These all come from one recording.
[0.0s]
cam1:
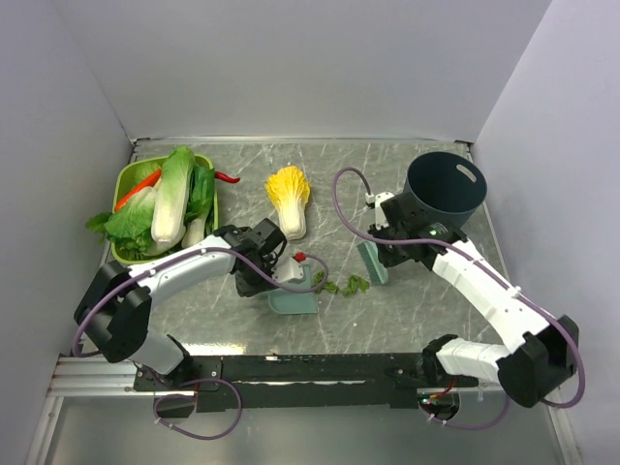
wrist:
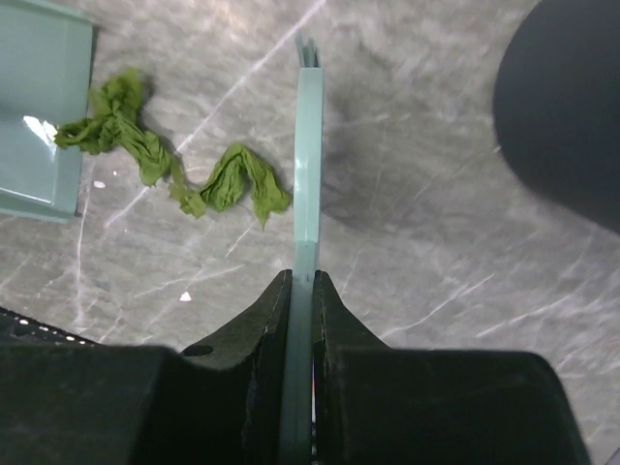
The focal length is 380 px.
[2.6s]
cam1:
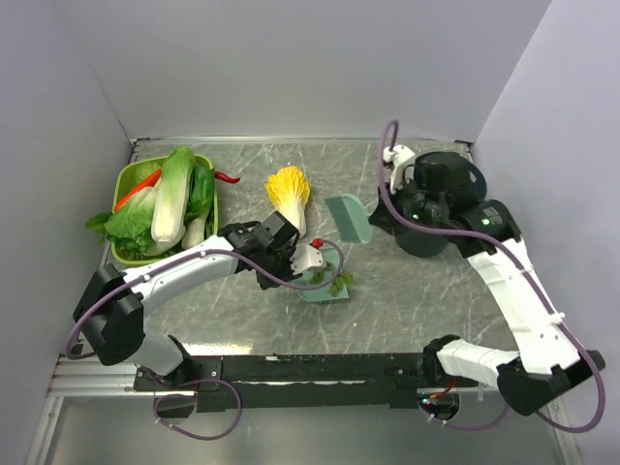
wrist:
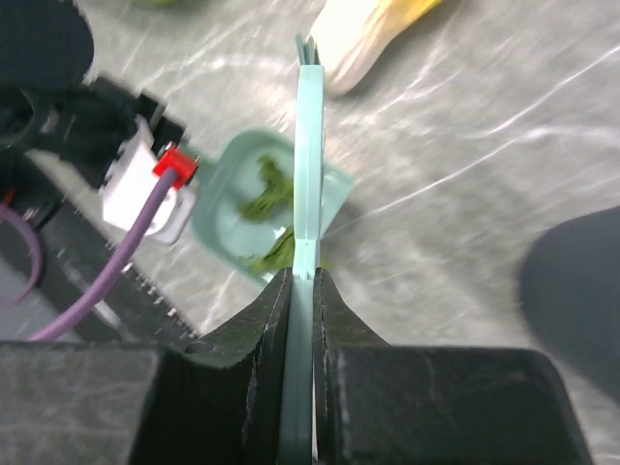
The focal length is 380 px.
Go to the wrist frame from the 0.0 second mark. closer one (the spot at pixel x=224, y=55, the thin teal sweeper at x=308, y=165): thin teal sweeper at x=308, y=165
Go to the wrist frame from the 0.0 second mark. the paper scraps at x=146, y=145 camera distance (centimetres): 26.5
